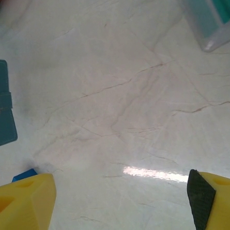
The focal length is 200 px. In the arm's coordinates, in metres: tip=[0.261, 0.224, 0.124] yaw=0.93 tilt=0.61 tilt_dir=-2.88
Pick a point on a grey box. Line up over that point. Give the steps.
Grey box: pixel (224, 7)
Spot straight below the gripper: (180, 133)
Error right in the image ≈ 0.037 m
Error up in the image ≈ 0.095 m
Image right, in the arm's axes = (cos(yaw), sin(yaw)) = (cos(0.93), sin(0.93)) = (0.598, 0.802)
Image up, in the arm's axes = (-sin(yaw), cos(yaw)) = (-0.802, 0.598)
Move = error right * image right + error up * image up = 0.037 * (0.598, 0.802) + 0.095 * (-0.802, 0.598) = (-0.054, 0.086) m
New position = tip + move = (0.261, 0.224) + (-0.054, 0.086) = (0.207, 0.310) m
Length of the move = sqrt((-0.054)^2 + 0.086^2) = 0.102 m
Lined up already (within 0.02 m)? 0.102 >= 0.02, so no
